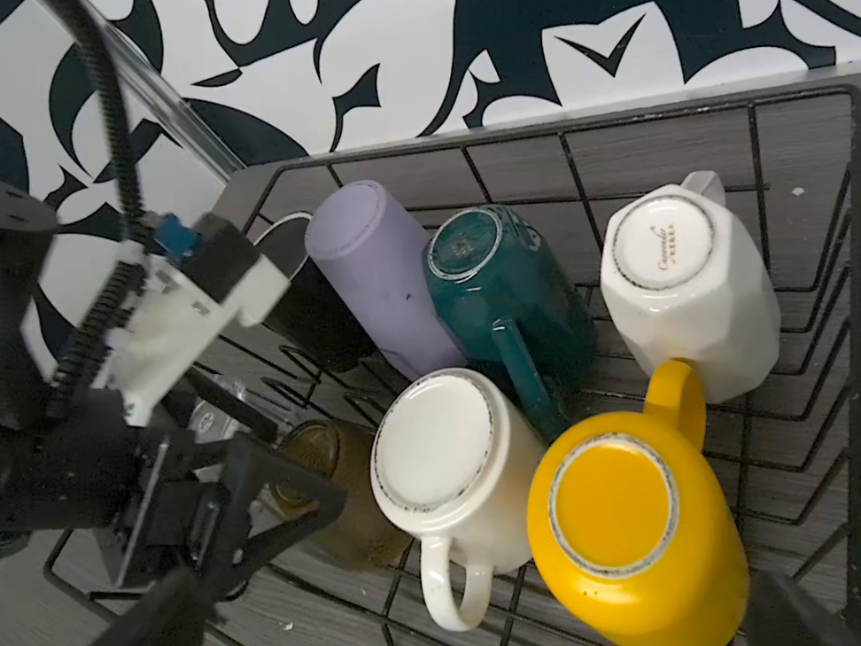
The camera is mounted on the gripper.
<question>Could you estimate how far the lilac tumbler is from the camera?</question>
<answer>364 mm or so.</answer>
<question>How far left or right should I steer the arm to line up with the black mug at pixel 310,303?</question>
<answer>That's 116 mm to the left.</answer>
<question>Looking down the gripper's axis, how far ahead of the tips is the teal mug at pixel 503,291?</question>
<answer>I'd say 219 mm.</answer>
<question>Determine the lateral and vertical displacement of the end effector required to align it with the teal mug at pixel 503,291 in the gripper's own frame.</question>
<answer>To center the teal mug at pixel 503,291 on the tool axis, the gripper moves 17 mm to the right and 73 mm down.</answer>
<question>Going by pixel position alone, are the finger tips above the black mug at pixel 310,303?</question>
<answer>No.</answer>
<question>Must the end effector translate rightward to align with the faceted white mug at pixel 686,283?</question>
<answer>yes</answer>
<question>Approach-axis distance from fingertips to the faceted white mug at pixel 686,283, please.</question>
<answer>Close to 165 mm.</answer>
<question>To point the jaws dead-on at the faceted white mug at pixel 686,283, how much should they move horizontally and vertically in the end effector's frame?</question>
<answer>Move 95 mm to the right and 39 mm down.</answer>
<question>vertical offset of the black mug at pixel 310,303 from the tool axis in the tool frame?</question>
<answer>In the end effector's frame, the vertical correction needed to align with the black mug at pixel 310,303 is 133 mm down.</answer>
